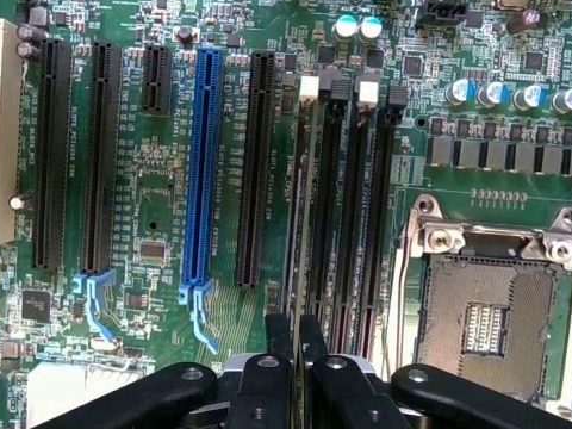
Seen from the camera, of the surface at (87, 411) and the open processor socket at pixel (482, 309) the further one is the open processor socket at pixel (482, 309).
